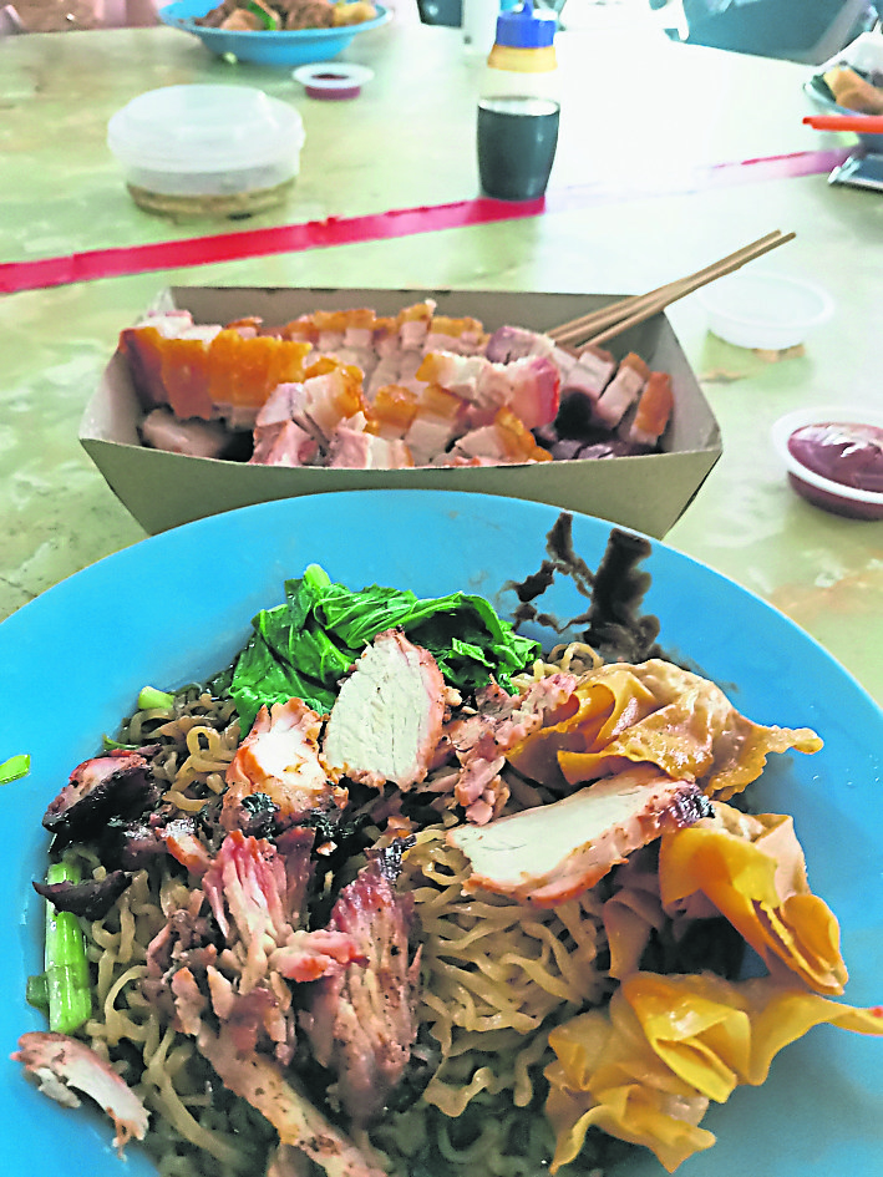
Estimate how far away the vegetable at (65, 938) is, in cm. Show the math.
Opposite edges: (56, 863), (70, 1034)
True size ≈ 3.9 cm
Size in the image = √((70 − 56)² + (1034 − 863)²) = 172 px
Focal length ≈ 880 px
Depth = focal length × true size / size in the image = 880 × 3.9 / 172 = 20.0 cm
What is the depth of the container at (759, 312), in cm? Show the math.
Opposite edges: (701, 304), (834, 311)
True size ≈ 6.8 cm
Size in the image = √((834 − 701)² + (311 − 304)²) = 133 px
Depth = focal length × true size / size in the image = 880 × 6.8 / 133 = 45.0 cm
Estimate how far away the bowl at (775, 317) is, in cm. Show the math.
Opposite edges: (703, 308), (834, 308)
True size ≈ 6.8 cm
Size in the image = 834 − 703 = 131 px
Depth = focal length × true size / size in the image = 880 × 6.8 / 131 = 45.7 cm
